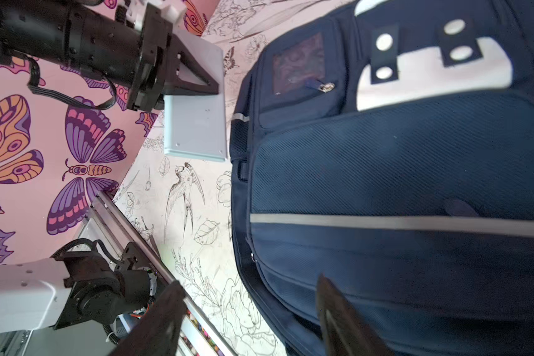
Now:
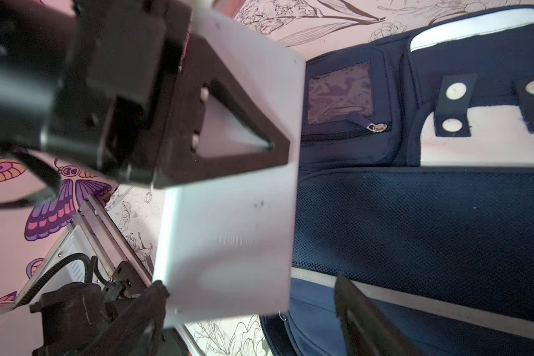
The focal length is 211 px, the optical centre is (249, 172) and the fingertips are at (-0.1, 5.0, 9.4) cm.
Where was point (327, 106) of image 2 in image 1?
[289, 77]
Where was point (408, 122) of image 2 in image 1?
[351, 78]
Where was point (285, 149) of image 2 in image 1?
[216, 87]
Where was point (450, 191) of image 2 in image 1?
[377, 127]
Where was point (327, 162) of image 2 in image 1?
[286, 123]
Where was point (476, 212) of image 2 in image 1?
[395, 139]
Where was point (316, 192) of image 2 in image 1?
[275, 149]
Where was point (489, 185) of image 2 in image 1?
[406, 116]
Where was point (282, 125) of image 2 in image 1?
[214, 76]
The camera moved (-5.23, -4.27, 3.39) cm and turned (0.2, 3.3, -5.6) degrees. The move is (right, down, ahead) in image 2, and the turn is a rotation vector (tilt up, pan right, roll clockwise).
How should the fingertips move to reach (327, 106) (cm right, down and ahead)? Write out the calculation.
Same point in image 1: (289, 77)
Lens distortion: small
With the camera's turn undone = (289, 77) rotated by (-0.2, -3.3, 5.6) degrees = (285, 83)
Parallax in x = 285 - 327 = -42 px
Pixels from centre = 285 - 249 = 36 px
Depth = (focal length × move right - pixels from centre × move ahead) / parallax = (211 × (-5.23) - 36 × 3.39) / (-42) = (-1103.53 - 122.04) / (-42) = -1225.57 / (-42) = 29.2 cm
Right of the camera ≈ 10.9 cm
Down from the camera ≈ -8.5 cm
Offset = (right, down, depth) - fingertips = (10.9, -8.5, 29.2) - (-0.1, 5.0, 9.4) = (11.0, -13.5, 19.8) cm
Between the fingers? no
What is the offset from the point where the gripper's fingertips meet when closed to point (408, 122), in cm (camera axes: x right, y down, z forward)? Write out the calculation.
Same point in image 1: (351, 78)
Lens distortion: small
With the camera's turn undone = (351, 78) rotated by (-0.2, -3.3, 5.6) degrees = (345, 91)
Parallax in x = 345 - 408 = -63 px
Pixels from centre = 345 - 249 = 96 px
Depth = (focal length × move right - pixels from centre × move ahead) / parallax = (211 × (-5.23) - 96 × 3.39) / (-63) = (-1103.53 - 325.44) / (-63) = -1428.97 / (-63) = 22.7 cm
Right of the camera ≈ 17.2 cm
Down from the camera ≈ -4.9 cm
Offset = (right, down, depth) - fingertips = (17.2, -4.9, 22.7) - (-0.1, 5.0, 9.4) = (17.3, -9.9, 13.3) cm
Between the fingers? no
